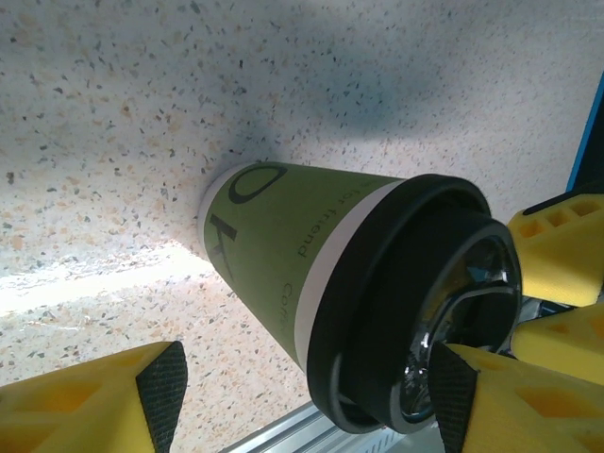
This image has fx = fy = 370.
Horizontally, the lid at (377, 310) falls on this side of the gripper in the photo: right
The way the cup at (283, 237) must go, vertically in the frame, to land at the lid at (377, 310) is down.
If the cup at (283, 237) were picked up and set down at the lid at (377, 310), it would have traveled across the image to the right.
